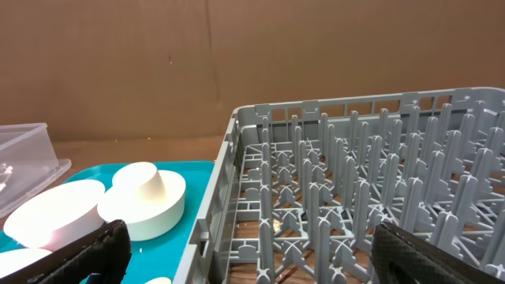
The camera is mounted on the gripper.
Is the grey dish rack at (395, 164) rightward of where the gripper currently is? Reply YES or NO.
YES

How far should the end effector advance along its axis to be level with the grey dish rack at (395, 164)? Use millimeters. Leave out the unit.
214

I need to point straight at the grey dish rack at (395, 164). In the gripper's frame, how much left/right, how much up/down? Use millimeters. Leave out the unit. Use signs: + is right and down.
[185, 92]

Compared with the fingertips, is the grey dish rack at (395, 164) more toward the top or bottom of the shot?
top

